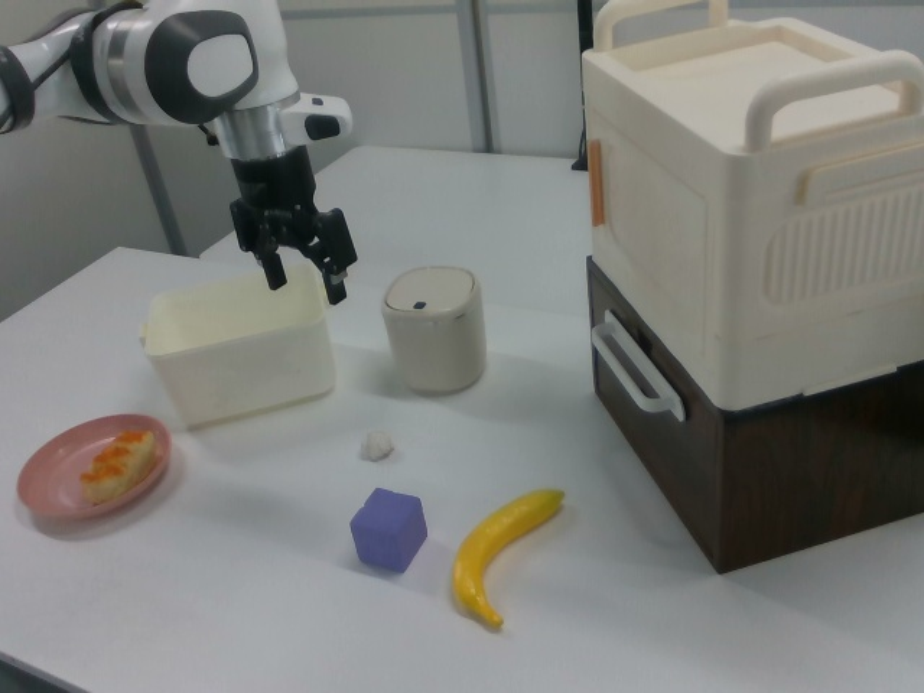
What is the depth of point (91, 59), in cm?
72.9
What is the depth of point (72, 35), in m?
0.744
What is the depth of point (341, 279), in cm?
91.0
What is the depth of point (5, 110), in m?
0.702
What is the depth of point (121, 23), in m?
0.721
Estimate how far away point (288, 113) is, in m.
0.818
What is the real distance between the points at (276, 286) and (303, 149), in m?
0.173
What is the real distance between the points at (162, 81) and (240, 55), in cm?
7.5
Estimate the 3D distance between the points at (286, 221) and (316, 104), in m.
0.123
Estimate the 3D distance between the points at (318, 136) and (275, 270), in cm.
18.7
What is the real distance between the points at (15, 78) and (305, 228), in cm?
28.5
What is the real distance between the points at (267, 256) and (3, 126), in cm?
30.5
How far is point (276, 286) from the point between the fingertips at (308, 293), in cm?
4.4
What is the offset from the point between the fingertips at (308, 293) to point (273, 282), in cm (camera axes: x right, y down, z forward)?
-4.1, -1.4, 1.5
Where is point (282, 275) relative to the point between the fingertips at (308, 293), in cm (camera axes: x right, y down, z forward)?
-3.3, -2.2, 2.3
